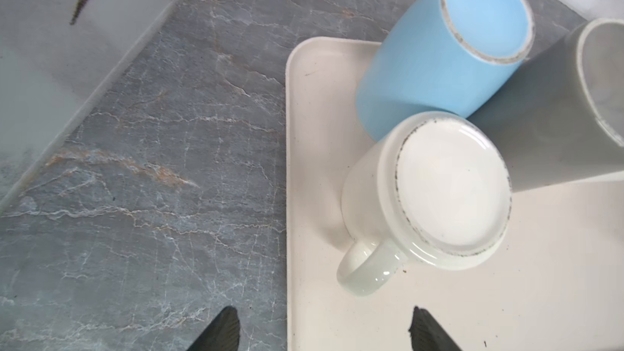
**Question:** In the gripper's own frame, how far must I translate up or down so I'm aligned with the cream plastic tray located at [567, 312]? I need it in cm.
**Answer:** The up/down offset of the cream plastic tray located at [567, 312] from the tool axis, in the gripper frame, is 11.3 cm down.

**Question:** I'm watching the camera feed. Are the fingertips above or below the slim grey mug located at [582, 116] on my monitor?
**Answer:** The fingertips appear below the slim grey mug located at [582, 116] in the image.

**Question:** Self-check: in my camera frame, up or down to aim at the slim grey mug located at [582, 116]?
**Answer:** Go up to aim at the slim grey mug located at [582, 116].

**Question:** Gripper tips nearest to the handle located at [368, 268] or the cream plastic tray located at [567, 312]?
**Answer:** Nearer: the handle

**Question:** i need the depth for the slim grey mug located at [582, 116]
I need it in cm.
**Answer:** That's 13.0 cm.

